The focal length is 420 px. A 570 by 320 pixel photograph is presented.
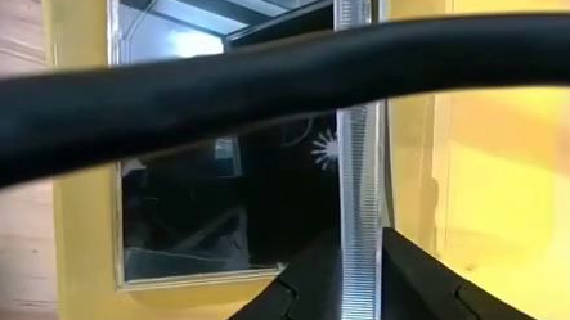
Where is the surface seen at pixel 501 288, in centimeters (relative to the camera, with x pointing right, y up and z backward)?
(11.7, -6.9, -21.2)

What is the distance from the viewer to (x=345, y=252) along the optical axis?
0.092m

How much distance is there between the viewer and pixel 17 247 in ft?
0.548

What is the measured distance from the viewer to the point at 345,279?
0.300ft

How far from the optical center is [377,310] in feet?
0.306

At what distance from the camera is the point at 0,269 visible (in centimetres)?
16.6

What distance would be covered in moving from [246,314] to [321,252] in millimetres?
28

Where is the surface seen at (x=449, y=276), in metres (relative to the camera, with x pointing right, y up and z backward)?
(0.030, -0.021, -0.073)

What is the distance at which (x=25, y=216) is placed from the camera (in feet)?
0.548

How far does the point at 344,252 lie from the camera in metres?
0.092

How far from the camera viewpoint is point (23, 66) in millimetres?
165

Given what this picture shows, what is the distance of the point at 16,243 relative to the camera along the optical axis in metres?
0.167

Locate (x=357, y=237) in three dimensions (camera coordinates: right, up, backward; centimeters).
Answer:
(1.6, -1.7, -9.1)

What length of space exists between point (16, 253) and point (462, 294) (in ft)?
0.548
